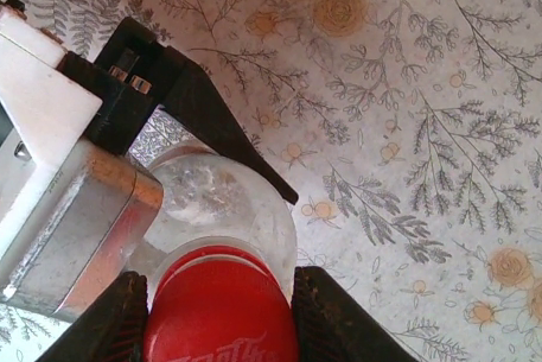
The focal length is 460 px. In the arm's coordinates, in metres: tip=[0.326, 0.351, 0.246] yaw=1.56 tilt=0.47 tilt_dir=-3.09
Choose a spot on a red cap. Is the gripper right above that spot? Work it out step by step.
Red cap: at (220, 347)
Going straight down, the gripper lands at: (221, 292)
Gap right in the picture ≈ 0.000 m
Gap up in the picture ≈ -0.006 m
Picture right, in the arm's axes = (cos(yaw), sin(yaw)) = (cos(1.56), sin(1.56)) = (0.011, 1.000)
Picture up, in the arm's axes = (-sin(yaw), cos(yaw)) = (-1.000, 0.011)
Move = gap right × picture right + gap up × picture up = 0.000 × (0.011, 1.000) + (-0.006) × (-1.000, 0.011) = (0.006, 0.000) m
Target = tip + move = (0.326, 0.351) + (0.006, 0.000) = (0.332, 0.351) m
Length of the move = √(0.006² + 0.000²) = 0.006 m
Lined up (within 0.02 m)? 0.006 < 0.02, so yes
